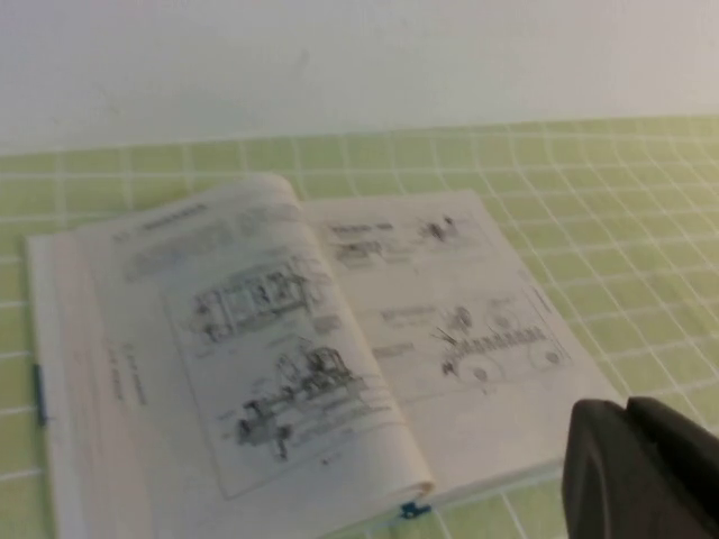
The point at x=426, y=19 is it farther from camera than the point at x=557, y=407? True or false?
true

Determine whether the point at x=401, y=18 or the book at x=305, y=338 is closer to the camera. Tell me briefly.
Going with the book at x=305, y=338.

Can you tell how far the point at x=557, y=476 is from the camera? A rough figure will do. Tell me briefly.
The camera is 47 cm from the point at x=557, y=476.

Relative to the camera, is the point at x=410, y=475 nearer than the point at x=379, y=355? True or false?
true

